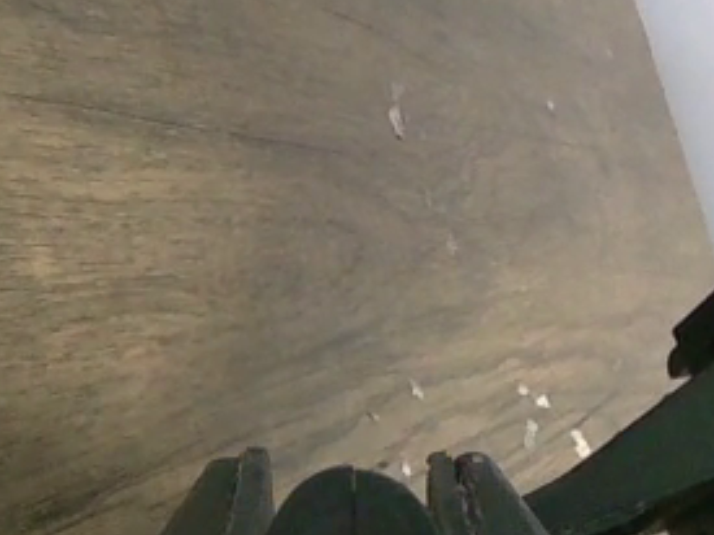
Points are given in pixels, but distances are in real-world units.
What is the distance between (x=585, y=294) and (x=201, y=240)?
0.26m

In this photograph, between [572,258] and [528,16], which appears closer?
[572,258]

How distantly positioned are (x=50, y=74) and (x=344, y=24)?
131 millimetres

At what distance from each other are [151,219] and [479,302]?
0.15 m

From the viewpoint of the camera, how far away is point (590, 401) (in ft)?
1.31

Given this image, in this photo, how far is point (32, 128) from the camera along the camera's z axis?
0.17 meters

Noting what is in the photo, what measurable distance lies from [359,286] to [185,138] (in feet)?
0.23

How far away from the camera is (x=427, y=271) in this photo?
11.73 inches

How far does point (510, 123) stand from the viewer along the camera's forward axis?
1.329ft

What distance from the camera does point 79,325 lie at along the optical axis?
0.17 m

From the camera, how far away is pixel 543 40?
0.49 meters

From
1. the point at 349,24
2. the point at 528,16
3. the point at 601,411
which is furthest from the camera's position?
the point at 528,16

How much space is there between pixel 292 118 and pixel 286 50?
0.02 meters

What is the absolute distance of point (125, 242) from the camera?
0.19 metres

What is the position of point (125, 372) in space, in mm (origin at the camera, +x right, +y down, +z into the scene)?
(-40, 18, 178)

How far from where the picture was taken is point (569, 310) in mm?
408

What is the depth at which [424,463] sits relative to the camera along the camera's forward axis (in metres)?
0.27

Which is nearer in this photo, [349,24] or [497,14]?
[349,24]

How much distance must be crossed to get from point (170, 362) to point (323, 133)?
9.5 cm

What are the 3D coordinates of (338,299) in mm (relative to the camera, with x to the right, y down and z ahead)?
(-5, 7, 249)

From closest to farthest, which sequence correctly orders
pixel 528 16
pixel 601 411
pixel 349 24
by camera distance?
pixel 349 24 < pixel 601 411 < pixel 528 16

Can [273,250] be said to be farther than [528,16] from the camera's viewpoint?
No

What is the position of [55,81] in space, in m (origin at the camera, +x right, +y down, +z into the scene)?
(-0.054, -0.033, 0.179)
